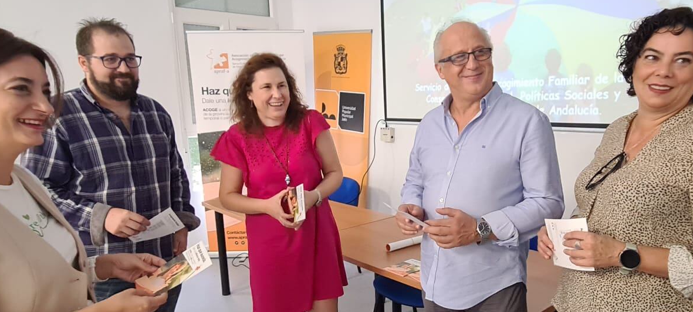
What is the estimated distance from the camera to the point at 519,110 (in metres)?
1.49

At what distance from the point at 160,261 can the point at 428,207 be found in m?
0.92

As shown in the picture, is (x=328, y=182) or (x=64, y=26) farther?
(x=64, y=26)

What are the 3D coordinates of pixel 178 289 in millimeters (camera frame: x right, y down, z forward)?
(-735, 601, 2159)

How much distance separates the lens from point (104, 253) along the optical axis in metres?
1.82

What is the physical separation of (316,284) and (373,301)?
177 centimetres

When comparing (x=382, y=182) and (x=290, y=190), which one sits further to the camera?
(x=382, y=182)

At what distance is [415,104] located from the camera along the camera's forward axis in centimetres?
441

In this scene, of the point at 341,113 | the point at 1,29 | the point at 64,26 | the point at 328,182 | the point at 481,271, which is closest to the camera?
the point at 1,29

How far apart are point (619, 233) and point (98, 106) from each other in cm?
181

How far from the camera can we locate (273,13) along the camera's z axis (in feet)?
18.5

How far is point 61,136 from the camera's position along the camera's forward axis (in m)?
1.80

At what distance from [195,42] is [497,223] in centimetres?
393

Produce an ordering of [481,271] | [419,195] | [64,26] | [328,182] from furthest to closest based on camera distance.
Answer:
[64,26] > [328,182] > [419,195] > [481,271]

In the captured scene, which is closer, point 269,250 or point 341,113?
point 269,250

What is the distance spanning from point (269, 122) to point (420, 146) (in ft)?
2.25

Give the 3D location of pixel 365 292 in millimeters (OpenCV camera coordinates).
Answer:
(175, 1147, 3859)

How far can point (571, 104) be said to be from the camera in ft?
10.3

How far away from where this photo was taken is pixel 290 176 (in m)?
2.04

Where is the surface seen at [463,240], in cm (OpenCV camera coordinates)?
(37, 26, 141)

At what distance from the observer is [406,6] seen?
14.3 feet

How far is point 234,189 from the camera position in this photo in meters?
2.11

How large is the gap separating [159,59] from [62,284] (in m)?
4.13
